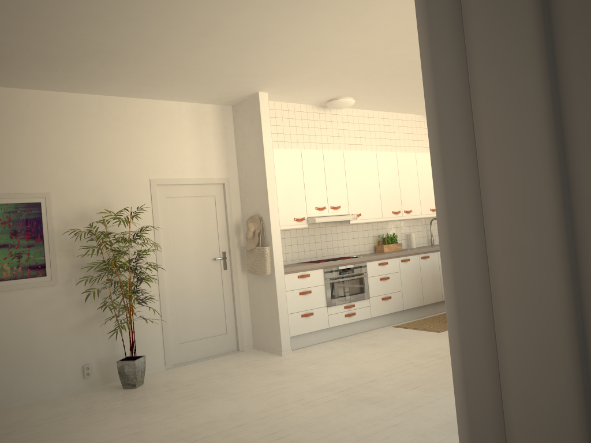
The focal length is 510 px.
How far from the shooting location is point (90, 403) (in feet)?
14.6

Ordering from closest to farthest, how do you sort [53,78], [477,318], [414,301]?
[477,318] < [53,78] < [414,301]

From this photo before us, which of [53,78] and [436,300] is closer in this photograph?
[53,78]

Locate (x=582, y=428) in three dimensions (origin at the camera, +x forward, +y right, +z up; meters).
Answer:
(0.43, 0.24, -0.18)

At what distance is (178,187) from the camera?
5675 millimetres

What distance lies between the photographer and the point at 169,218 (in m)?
5.60

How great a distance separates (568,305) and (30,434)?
4302 mm

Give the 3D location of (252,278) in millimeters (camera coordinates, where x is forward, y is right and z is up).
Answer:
(5964, -501, -706)

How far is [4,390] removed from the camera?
14.9 feet

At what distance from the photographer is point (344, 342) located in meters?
5.90

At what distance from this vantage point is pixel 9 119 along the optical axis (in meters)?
4.73

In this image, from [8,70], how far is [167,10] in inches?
69.6

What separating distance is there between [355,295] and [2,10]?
457 centimetres

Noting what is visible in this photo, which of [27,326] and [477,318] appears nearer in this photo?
[477,318]

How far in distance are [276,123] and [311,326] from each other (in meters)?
2.42

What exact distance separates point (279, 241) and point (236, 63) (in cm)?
196

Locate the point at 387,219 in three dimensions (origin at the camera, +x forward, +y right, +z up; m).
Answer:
(7.05, 1.27, -0.02)

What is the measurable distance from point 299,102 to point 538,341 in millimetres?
6003

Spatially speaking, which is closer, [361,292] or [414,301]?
[361,292]

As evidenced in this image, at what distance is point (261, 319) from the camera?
231 inches

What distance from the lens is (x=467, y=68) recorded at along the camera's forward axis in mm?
573

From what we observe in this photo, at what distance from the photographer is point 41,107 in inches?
193

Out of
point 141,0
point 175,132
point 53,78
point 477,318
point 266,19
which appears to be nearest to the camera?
point 477,318
